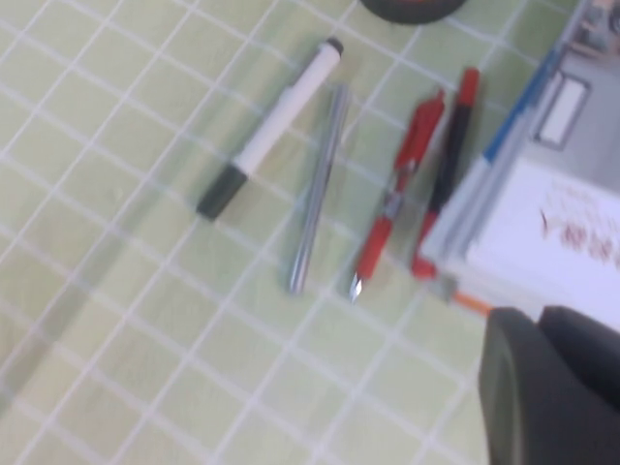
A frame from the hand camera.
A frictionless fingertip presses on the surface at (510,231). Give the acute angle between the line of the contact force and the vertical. 3 deg
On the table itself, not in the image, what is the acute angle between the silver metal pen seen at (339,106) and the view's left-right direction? 77 deg
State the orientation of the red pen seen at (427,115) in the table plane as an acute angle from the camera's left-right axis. 67 deg
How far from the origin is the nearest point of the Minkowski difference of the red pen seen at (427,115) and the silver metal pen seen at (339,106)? 2.8 cm
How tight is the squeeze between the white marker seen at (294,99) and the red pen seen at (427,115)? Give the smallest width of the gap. 6.1 cm
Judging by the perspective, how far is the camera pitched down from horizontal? 74 deg
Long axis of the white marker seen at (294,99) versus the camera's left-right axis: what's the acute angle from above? 53 deg
